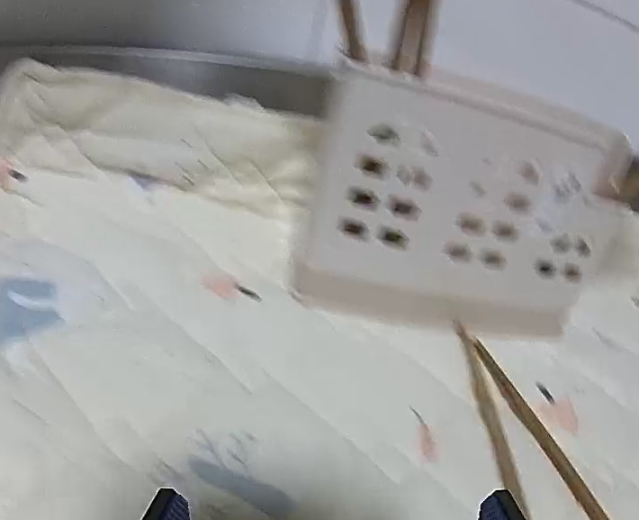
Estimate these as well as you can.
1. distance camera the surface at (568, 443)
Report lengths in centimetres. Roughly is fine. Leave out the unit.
27
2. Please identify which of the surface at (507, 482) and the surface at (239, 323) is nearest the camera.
surface at (507, 482)
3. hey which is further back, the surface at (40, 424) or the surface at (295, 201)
surface at (295, 201)
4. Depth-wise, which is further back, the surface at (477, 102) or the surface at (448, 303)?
surface at (448, 303)
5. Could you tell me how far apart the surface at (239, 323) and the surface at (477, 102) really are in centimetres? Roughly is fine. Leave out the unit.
17
